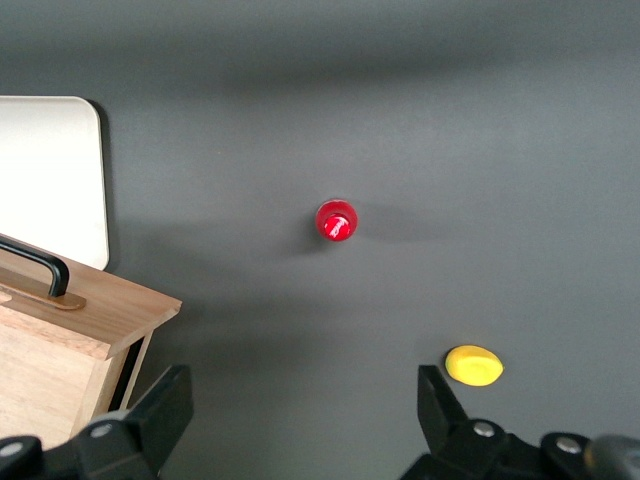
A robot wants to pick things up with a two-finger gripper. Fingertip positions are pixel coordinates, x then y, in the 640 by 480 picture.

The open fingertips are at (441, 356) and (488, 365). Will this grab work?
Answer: No

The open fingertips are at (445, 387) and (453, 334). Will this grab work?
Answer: No

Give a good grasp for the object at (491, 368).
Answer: [[466, 386], [474, 339]]

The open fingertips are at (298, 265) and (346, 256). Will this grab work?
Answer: No

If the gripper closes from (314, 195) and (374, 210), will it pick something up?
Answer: No

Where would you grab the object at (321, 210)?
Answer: [[308, 226], [356, 214]]

